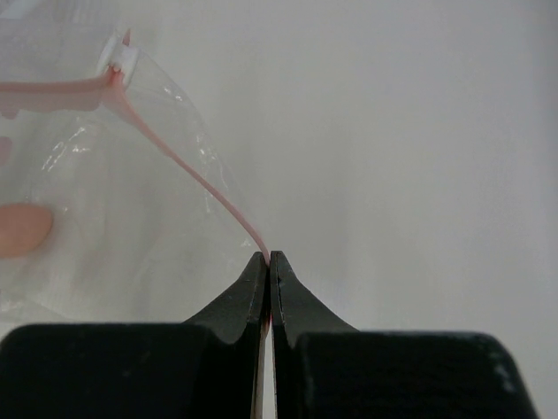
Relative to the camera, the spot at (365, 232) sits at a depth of 14.5 inches.
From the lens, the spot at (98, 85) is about 14.7 inches away.
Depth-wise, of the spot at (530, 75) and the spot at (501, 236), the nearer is the spot at (501, 236).
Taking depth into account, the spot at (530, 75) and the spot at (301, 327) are 21.5 inches apart.
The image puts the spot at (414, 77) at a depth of 16.9 inches.
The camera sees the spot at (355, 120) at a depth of 15.8 inches.
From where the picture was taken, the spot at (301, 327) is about 2.9 inches away.
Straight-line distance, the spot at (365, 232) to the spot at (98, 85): 13.0 inches.
